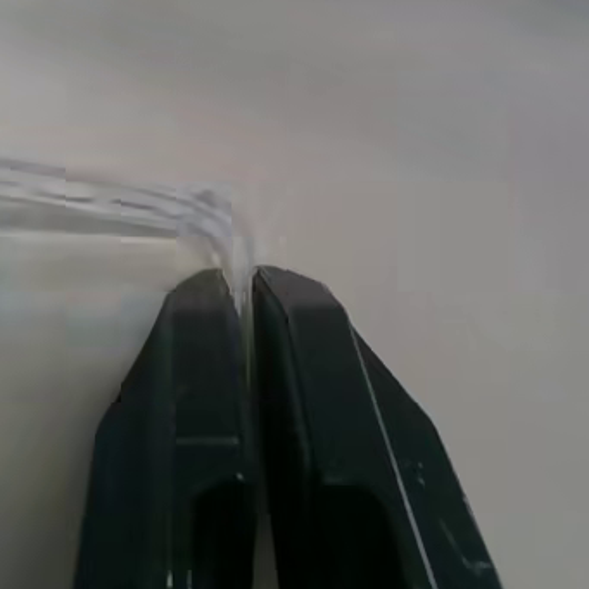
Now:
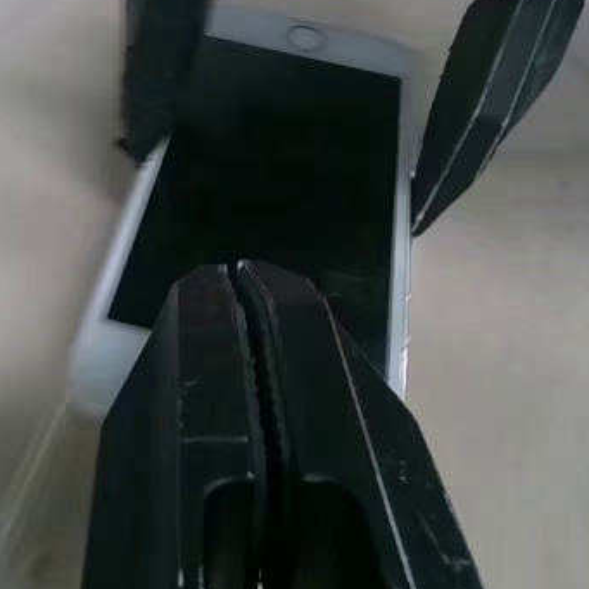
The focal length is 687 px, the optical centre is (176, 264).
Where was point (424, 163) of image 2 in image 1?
moved
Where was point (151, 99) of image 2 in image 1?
moved
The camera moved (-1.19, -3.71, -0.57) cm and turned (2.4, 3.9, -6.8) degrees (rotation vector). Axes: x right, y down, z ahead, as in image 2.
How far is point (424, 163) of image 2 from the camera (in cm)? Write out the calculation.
Same point in image 1: it moved, so can't triangulate
Estimated depth ≈ 13.6 cm
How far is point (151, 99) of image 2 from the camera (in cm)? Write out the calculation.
Same point in image 1: it moved, so can't triangulate
Estimated depth ≈ 14.0 cm
